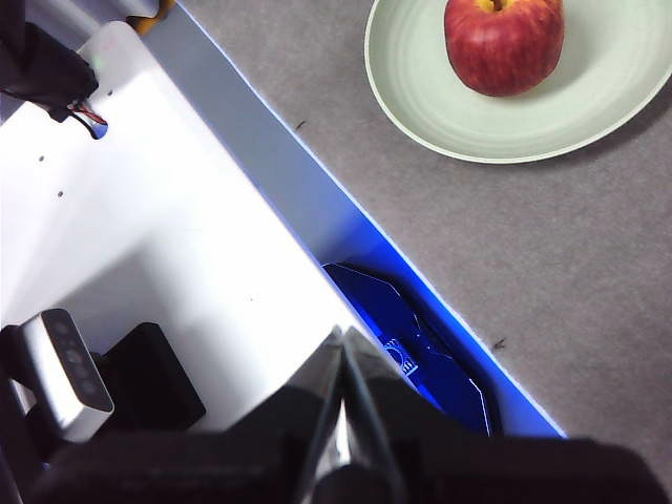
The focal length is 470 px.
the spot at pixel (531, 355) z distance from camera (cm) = 28.2
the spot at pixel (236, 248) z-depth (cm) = 36.1
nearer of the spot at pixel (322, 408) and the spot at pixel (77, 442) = spot at pixel (322, 408)
